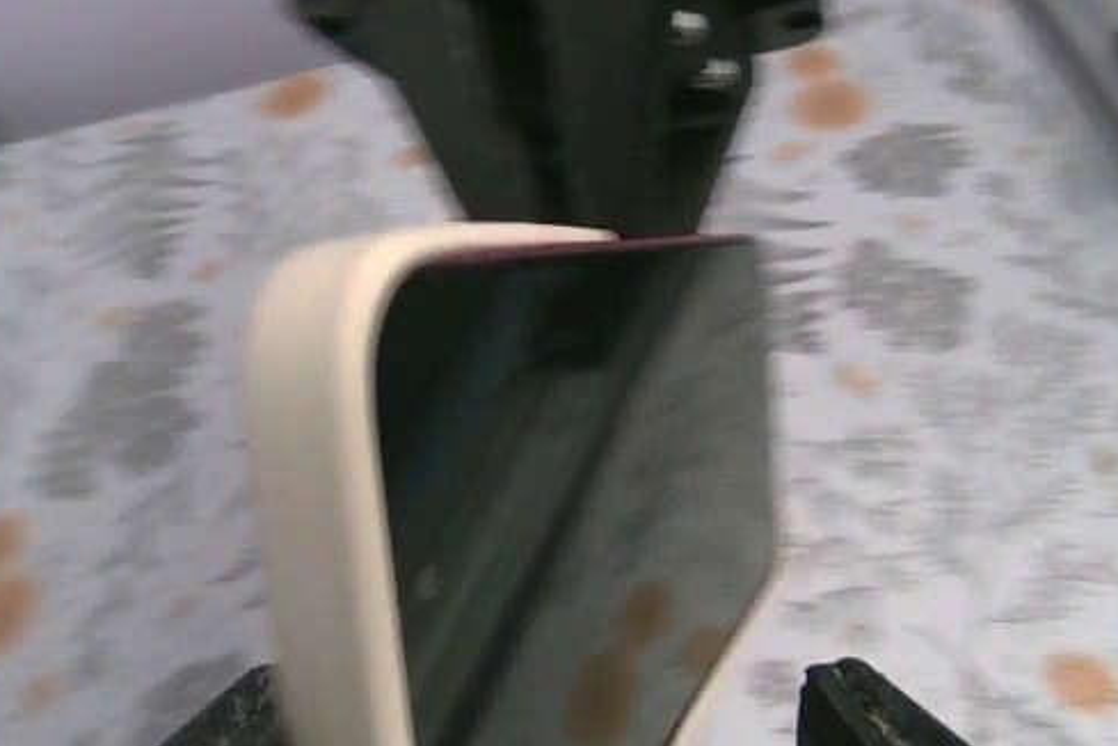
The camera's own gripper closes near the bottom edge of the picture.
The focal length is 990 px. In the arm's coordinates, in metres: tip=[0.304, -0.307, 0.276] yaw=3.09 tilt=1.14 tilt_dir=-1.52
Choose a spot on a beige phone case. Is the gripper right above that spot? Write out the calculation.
Beige phone case: at (330, 287)
Spot straight below the gripper: (558, 717)
Gap right in the image ≈ -0.008 m
Gap up in the image ≈ 0.020 m
Image right, in the arm's axes = (cos(yaw), sin(yaw)) = (cos(3.09), sin(3.09)) = (-0.999, 0.052)
Image up, in the arm's axes = (-sin(yaw), cos(yaw)) = (-0.052, -0.999)
Move = gap right × image right + gap up × image up = -0.008 × (-0.999, 0.052) + 0.020 × (-0.052, -0.999) = (0.007, -0.020) m
Goal = tip + move = (0.304, -0.307) + (0.007, -0.020) = (0.311, -0.327) m
Length of the move = √(0.007² + (-0.020)²) = 0.021 m
Lined up (within 0.02 m)? 0.021 ≥ 0.02, so no
